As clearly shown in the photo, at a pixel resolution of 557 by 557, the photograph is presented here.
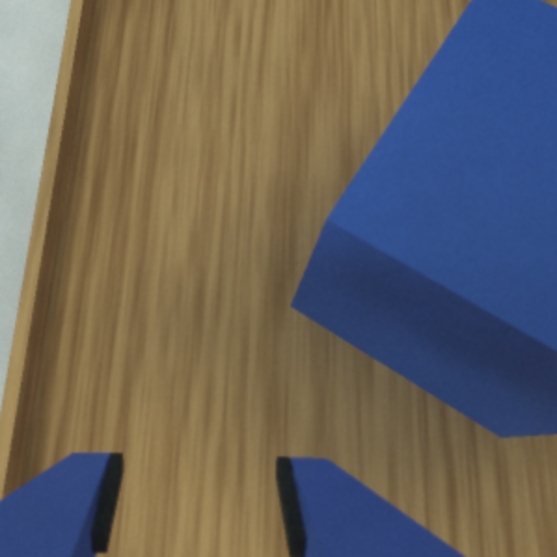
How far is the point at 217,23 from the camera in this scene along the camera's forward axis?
18.0cm

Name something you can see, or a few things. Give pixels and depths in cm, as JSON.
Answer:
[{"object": "tray", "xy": [233, 168], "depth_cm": 16.5}, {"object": "block", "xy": [531, 228], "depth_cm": 10.0}]

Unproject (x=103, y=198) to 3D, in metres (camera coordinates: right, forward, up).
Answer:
(-0.051, 0.159, 0.023)

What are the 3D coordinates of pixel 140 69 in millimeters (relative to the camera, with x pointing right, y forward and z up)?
(-43, 173, 65)

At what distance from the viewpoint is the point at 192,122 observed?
16.9 centimetres

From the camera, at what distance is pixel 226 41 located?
0.178 metres

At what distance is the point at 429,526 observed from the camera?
14.2 centimetres

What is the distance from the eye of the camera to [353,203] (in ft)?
0.325

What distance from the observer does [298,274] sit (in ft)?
0.516

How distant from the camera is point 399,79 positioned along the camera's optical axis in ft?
0.584

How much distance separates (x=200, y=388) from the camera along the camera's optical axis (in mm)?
146
